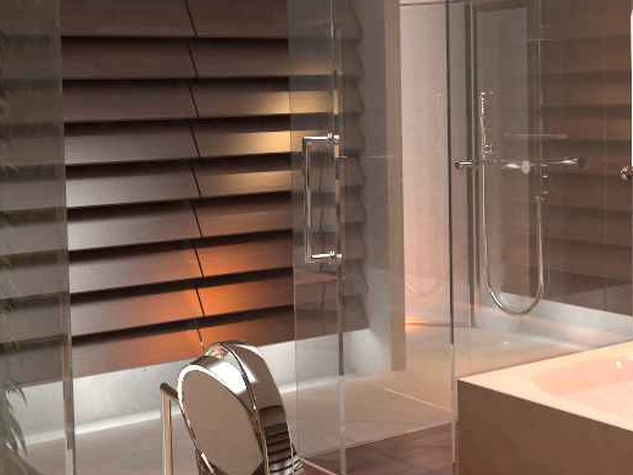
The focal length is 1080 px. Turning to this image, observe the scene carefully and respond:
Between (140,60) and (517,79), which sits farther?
(140,60)

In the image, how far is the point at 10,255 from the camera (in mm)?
2104

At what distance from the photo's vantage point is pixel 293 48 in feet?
13.1

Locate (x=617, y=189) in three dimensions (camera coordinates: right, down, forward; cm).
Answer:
(108, -17, 391)

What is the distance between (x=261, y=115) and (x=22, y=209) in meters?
3.20

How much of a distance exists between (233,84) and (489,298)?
212 centimetres

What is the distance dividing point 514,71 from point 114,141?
2.04 meters

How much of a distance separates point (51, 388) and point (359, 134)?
237 cm

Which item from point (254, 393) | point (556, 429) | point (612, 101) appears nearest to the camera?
point (254, 393)

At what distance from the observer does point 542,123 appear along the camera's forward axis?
144 inches

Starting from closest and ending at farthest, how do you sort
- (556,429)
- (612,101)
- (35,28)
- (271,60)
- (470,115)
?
(35,28), (556,429), (470,115), (612,101), (271,60)

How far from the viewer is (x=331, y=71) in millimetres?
3293

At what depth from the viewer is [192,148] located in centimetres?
506

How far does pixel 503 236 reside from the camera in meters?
3.60

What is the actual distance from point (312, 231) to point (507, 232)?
0.66 m

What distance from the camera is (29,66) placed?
209 cm

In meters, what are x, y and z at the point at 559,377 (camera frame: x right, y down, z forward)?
(0.80, 0.46, 3.64)

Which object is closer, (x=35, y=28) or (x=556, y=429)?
(x=35, y=28)

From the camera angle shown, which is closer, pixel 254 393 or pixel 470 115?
pixel 254 393

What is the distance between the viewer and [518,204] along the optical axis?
3631 mm

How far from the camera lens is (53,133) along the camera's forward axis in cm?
213

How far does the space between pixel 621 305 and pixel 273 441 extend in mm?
3310

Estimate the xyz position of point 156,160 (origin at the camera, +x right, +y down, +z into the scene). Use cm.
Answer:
(-74, -35, 495)
